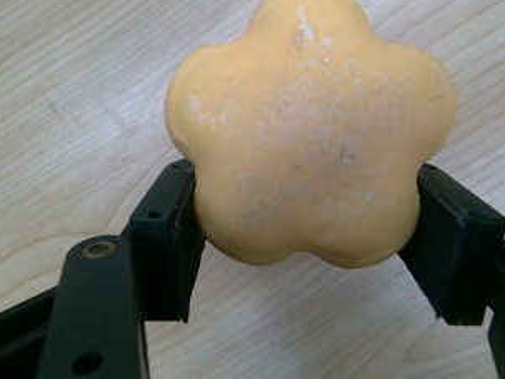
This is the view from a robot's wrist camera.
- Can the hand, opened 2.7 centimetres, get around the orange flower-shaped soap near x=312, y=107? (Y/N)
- N
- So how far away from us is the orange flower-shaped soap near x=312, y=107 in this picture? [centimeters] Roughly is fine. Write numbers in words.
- seven centimetres
